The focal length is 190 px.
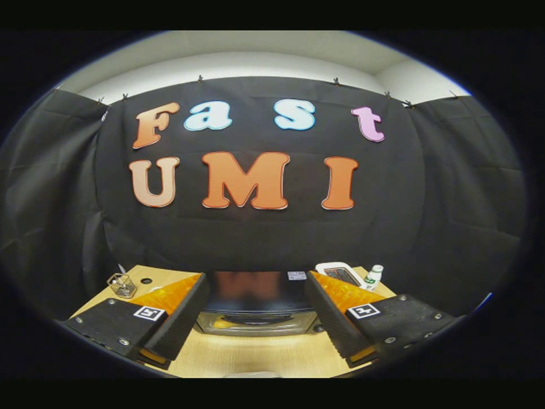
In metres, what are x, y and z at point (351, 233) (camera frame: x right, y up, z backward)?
(0.451, -0.180, -0.975)

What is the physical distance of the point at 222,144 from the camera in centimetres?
88.3

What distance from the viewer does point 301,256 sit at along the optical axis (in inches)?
38.31

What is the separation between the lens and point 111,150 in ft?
2.63

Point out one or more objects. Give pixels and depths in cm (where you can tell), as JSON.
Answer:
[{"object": "small glass jar", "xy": [122, 284]}, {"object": "white tray", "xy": [337, 272], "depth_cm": 65.3}, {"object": "small white bottle", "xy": [373, 276], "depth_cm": 56.5}, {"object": "toaster oven", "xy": [255, 310]}, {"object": "wooden table", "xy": [252, 355]}]

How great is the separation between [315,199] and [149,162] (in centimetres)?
95.6

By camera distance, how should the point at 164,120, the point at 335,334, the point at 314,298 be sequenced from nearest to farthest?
the point at 335,334 → the point at 314,298 → the point at 164,120

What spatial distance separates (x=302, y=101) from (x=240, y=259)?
1066 mm

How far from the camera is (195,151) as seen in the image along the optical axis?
2.884ft

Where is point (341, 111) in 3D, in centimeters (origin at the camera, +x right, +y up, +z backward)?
(41.2, 62.6, -90.2)

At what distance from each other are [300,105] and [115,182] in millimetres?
1235

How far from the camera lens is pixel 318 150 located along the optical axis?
0.91 m

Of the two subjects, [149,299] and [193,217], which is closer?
[149,299]

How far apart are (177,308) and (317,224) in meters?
0.93

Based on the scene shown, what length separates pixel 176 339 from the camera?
62 millimetres

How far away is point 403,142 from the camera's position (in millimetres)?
933

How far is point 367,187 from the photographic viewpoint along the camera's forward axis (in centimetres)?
95.2

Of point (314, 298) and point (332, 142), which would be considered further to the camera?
point (332, 142)
